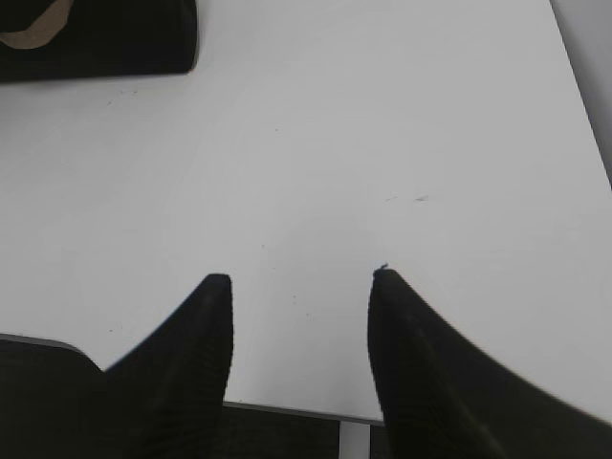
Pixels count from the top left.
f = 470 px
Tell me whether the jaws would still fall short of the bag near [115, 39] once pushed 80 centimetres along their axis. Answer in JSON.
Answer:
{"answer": false}
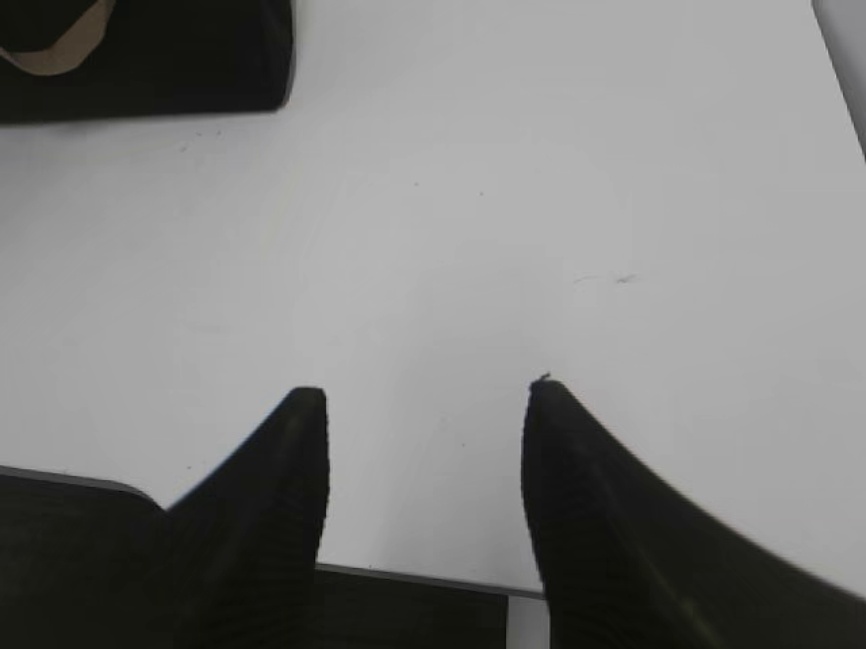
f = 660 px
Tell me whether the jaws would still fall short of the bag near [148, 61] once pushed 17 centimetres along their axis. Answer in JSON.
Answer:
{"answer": true}
